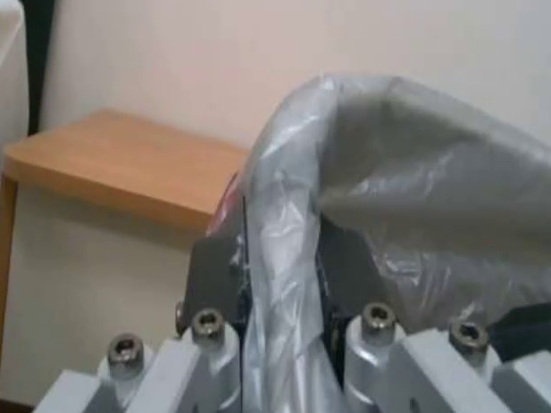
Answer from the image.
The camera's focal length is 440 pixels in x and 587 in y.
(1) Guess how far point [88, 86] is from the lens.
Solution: 62.6 cm
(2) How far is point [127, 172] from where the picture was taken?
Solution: 36.4 cm
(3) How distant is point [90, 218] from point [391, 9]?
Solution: 46.4 cm
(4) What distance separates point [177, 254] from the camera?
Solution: 35.8 cm
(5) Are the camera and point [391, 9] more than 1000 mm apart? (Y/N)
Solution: N
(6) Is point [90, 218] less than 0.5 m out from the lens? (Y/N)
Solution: Y
